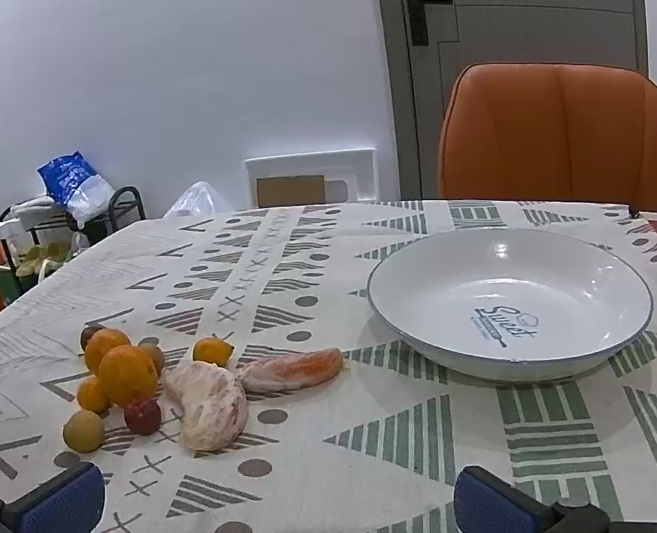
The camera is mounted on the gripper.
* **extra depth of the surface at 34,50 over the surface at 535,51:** 0.27 m
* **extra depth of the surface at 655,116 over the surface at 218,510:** 0.52 m
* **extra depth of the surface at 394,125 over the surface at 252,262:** 1.25 m
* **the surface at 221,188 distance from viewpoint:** 1.99 m
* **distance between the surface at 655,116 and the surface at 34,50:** 2.12 m
